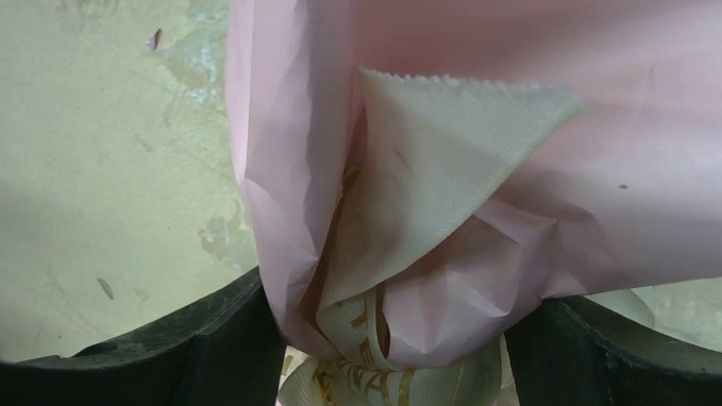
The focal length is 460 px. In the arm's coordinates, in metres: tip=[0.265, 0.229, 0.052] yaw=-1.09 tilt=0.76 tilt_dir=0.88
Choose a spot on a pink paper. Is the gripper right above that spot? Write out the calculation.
Pink paper: at (708, 82)
Where the gripper would land: (394, 290)
Error right in the picture ≈ 0.091 m
Error up in the picture ≈ 0.064 m
Picture right, in the arm's axes = (cos(yaw), sin(yaw)) = (cos(-1.09), sin(-1.09)) = (0.462, -0.887)
Picture up, in the arm's axes = (-sin(yaw), cos(yaw)) = (0.887, 0.462)
Move = error right × picture right + error up × picture up = 0.091 × (0.462, -0.887) + 0.064 × (0.887, 0.462) = (0.099, -0.051) m
New position = tip + move = (0.265, 0.229) + (0.099, -0.051) = (0.364, 0.178) m
Distance to move = √(0.099² + (-0.051)²) = 0.111 m
Lined up (within 0.02 m)? 0.111 ≥ 0.02, so no
